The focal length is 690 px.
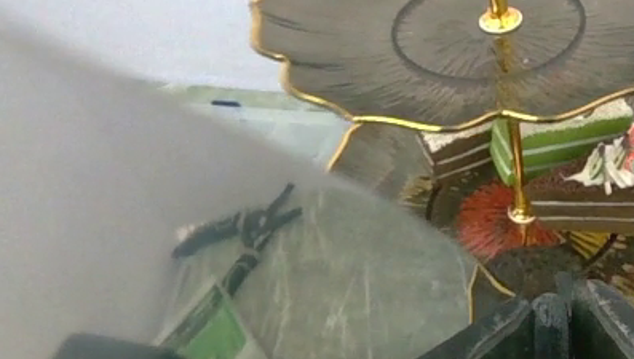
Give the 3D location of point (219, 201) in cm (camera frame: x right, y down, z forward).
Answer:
(-7.2, 1.8, 56.2)

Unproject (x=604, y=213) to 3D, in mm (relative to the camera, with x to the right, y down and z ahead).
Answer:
(131, 15, 301)

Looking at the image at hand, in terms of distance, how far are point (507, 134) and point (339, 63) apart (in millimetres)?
107

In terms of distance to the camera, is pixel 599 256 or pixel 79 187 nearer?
pixel 599 256

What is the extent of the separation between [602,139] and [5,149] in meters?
0.58

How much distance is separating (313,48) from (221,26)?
42.5 cm

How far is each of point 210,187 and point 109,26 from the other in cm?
25.7

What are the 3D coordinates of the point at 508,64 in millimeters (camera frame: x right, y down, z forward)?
(69, -42, 245)

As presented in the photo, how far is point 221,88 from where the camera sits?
72.7cm

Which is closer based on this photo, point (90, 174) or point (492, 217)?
point (492, 217)

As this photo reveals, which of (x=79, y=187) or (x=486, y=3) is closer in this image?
(x=486, y=3)

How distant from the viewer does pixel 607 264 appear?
1.002 feet

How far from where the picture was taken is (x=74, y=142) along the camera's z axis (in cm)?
69.1

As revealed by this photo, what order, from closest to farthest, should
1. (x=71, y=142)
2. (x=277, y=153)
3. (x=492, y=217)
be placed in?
(x=492, y=217)
(x=277, y=153)
(x=71, y=142)

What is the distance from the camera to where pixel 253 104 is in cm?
68.7

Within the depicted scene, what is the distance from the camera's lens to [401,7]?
0.29 meters

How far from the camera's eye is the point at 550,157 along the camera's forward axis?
31.5 cm

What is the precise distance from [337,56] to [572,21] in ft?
0.30

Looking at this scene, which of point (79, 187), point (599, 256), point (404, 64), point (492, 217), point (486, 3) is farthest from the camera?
point (79, 187)

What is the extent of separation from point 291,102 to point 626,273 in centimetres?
43.1

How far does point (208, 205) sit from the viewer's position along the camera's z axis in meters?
0.56

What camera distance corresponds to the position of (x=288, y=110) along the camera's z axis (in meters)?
0.61

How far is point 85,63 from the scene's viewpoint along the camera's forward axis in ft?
2.65
